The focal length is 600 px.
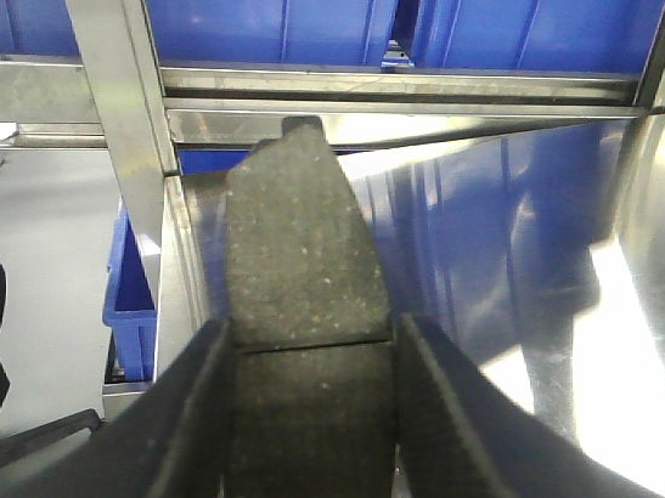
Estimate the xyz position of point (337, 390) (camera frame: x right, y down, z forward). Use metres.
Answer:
(0.001, 0.026, 0.115)

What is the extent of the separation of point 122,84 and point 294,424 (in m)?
0.529

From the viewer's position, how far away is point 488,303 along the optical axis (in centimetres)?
48.9

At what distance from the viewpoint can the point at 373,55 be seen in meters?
0.713

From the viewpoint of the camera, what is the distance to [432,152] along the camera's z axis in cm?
66.8

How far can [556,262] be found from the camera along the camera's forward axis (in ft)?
1.720

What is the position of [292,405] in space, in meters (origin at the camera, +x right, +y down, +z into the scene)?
(-0.007, 0.029, 0.114)

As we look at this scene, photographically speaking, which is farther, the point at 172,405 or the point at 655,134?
the point at 655,134

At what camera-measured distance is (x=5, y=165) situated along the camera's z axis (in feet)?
6.919

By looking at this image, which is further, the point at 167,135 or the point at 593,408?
the point at 167,135

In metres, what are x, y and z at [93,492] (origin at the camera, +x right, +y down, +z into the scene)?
(-0.025, 0.026, 0.066)

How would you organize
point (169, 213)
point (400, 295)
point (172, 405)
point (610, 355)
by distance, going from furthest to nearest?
point (169, 213) > point (400, 295) > point (610, 355) > point (172, 405)

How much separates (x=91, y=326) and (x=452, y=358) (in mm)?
1603

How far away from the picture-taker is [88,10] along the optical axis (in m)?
0.519

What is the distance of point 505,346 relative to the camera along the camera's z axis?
17.92 inches

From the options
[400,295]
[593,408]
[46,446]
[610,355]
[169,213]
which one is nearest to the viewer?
[593,408]

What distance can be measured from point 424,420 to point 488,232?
0.476m

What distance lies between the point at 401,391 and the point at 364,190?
503 millimetres

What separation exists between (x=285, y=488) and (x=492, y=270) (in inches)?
16.90

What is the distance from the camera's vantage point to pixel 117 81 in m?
0.564

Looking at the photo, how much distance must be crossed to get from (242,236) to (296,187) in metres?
0.015

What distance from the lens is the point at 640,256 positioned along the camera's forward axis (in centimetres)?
52.9

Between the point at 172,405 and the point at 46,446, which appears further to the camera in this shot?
the point at 46,446
